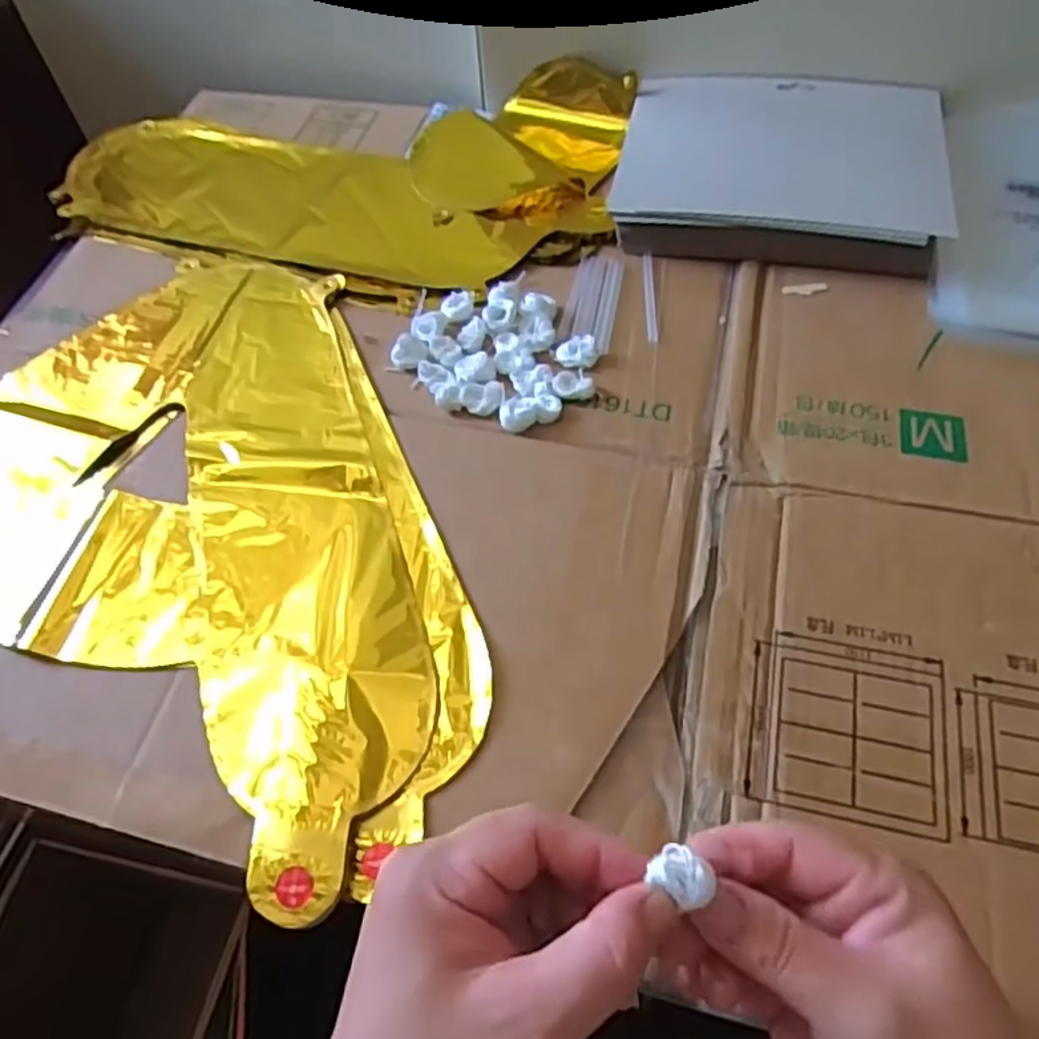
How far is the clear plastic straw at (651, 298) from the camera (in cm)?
50.8
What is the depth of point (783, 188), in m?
0.53
